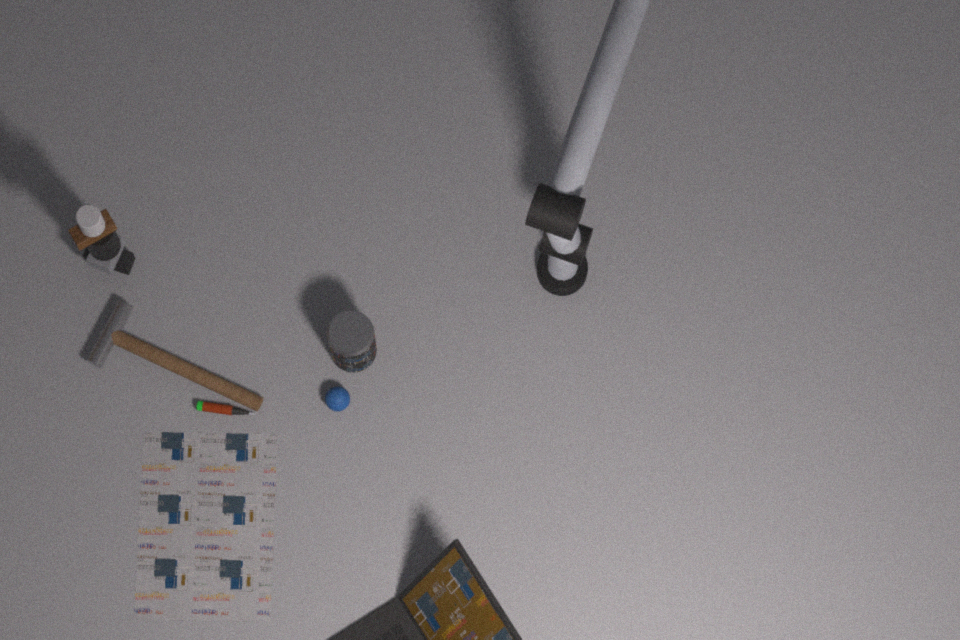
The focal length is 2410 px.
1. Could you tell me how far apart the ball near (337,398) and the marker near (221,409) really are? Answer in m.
Roughly 0.19 meters in a straight line.
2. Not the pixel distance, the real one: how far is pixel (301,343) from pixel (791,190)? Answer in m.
My estimate is 0.83 meters.
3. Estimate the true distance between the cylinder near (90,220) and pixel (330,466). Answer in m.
Straight line: 0.54 meters.
